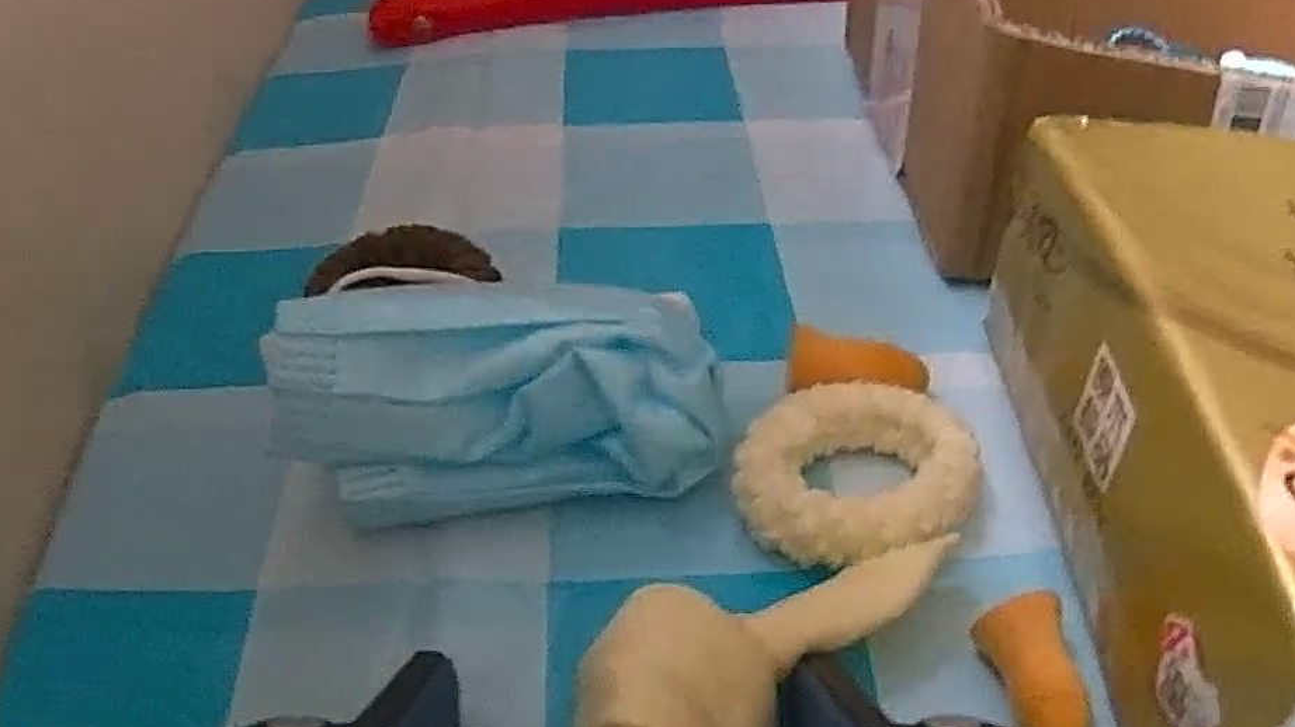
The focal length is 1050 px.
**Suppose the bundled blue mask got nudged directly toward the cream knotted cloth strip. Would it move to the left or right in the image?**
right

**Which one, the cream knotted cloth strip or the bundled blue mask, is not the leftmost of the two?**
the cream knotted cloth strip

